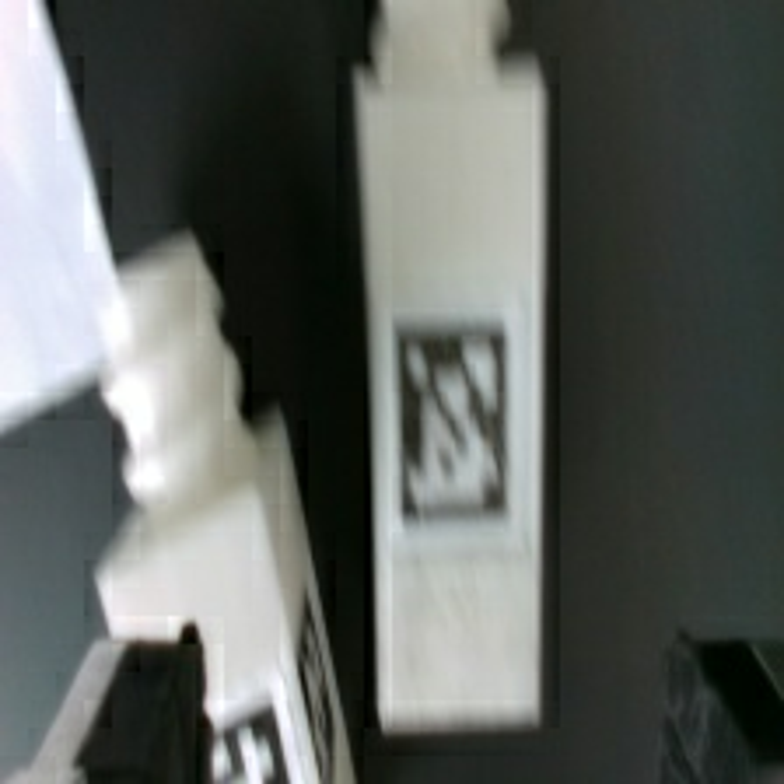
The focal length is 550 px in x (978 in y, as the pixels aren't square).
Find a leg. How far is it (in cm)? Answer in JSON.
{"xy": [456, 421], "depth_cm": 10.1}
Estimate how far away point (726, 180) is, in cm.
12.8
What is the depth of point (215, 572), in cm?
10.2
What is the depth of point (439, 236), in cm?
9.6
